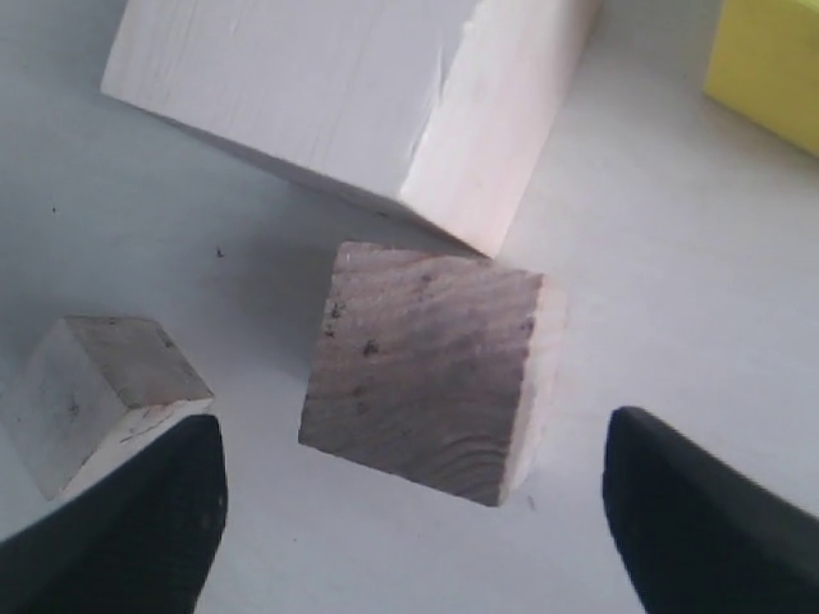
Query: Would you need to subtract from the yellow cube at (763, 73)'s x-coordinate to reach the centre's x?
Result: Yes.
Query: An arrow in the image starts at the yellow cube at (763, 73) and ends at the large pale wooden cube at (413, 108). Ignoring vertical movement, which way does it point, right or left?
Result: Left.
